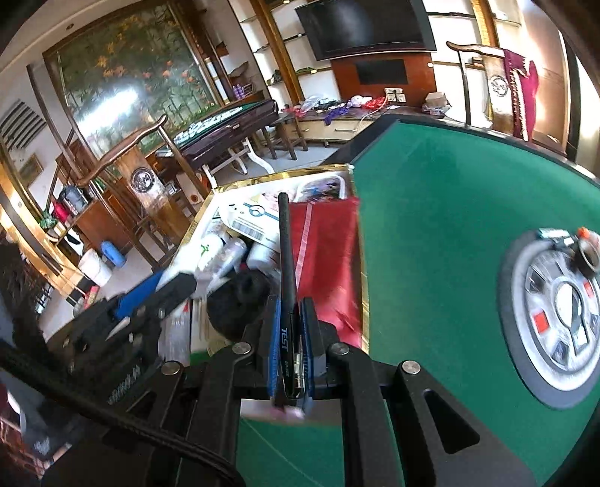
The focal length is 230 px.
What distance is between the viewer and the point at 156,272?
16.0cm

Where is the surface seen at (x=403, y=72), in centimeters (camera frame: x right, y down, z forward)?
(101.6, -153.0, 140.3)

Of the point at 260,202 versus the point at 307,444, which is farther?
the point at 260,202

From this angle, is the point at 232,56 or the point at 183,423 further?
the point at 232,56

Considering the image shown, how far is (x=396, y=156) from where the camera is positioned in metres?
0.366

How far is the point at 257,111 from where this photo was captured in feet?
4.700

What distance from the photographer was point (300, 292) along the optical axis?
0.170m

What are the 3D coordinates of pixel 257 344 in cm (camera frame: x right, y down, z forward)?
(-1.2, 3.8, 8.4)

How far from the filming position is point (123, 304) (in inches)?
5.26

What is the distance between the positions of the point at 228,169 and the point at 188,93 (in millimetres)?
1218

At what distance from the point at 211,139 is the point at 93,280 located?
201.8cm

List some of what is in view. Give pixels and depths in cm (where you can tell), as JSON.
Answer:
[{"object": "thin black stick", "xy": [287, 270], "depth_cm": 13.0}, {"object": "grey dial plate", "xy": [555, 326]}]

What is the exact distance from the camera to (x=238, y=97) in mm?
2610

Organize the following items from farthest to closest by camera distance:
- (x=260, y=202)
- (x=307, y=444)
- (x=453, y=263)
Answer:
(x=260, y=202)
(x=453, y=263)
(x=307, y=444)

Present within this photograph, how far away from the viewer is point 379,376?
0.068m

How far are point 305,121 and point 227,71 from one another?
1.591 m

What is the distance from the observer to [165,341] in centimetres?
18.9

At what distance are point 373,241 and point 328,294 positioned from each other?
121 millimetres
